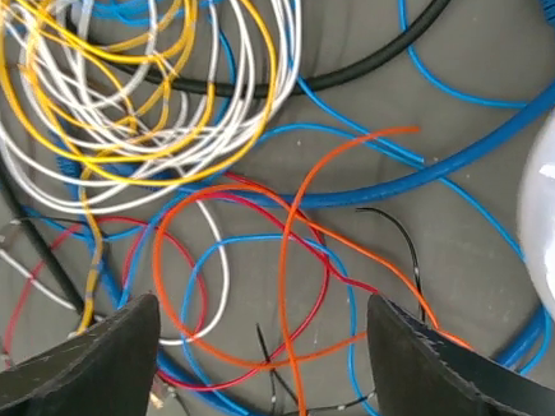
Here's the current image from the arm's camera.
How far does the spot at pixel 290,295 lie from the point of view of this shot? 22.8 centimetres from the camera.
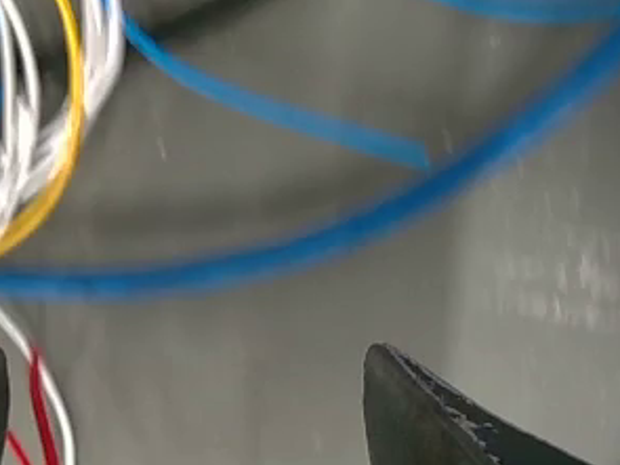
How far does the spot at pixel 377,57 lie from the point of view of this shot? 16.2 centimetres from the camera.
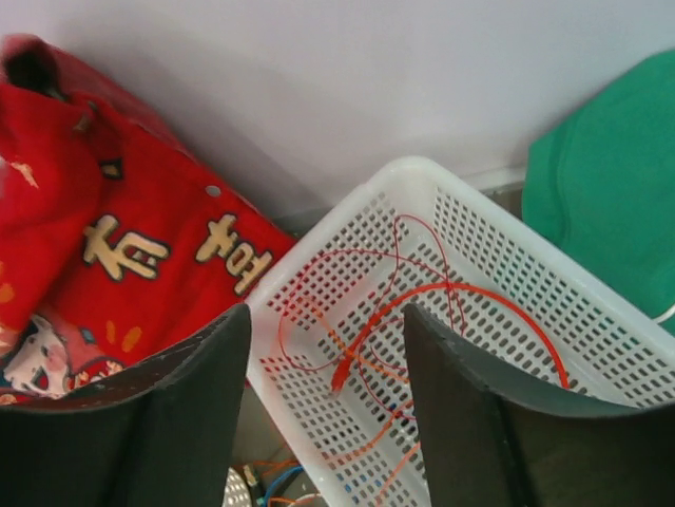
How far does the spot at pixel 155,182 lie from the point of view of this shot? 33.8 centimetres from the camera.
